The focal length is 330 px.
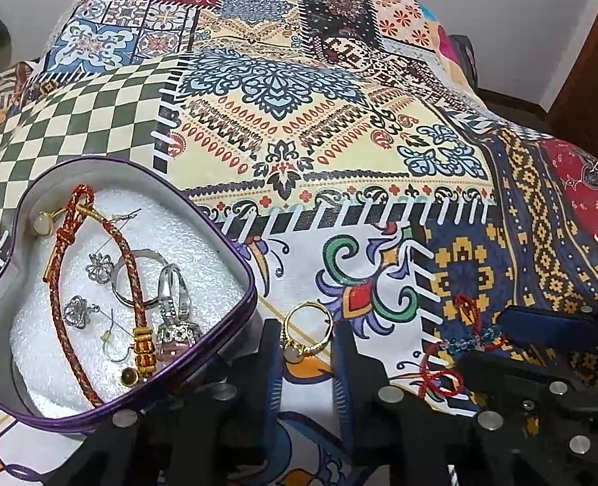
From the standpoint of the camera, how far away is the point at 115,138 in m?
0.145

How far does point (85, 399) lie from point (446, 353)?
0.137 metres

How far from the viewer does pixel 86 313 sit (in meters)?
0.088

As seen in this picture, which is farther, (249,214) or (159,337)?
(249,214)

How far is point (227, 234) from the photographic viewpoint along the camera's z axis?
0.138 m

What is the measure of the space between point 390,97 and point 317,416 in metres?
0.190

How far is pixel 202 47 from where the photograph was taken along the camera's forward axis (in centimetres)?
37.6

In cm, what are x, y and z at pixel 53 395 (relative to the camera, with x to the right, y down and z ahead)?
(-7.6, 4.6, 7.1)

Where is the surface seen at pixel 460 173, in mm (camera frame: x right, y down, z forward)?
(84, -37, 153)

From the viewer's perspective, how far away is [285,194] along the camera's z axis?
0.463 ft

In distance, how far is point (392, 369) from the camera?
11.7 cm

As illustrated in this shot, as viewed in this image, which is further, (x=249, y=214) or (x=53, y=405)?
(x=249, y=214)

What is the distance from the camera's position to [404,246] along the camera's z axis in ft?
0.454

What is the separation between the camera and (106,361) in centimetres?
8.2

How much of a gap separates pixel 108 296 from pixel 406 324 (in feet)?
0.376

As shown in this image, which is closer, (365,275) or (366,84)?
(365,275)

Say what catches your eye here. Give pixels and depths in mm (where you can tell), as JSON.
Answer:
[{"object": "red braided bracelet", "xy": [128, 274]}, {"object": "gold ring", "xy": [309, 330]}, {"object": "pale stone", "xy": [174, 327], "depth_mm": 91}, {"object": "patchwork bedspread", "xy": [309, 131], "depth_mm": 153}]

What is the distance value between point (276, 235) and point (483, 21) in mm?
1754
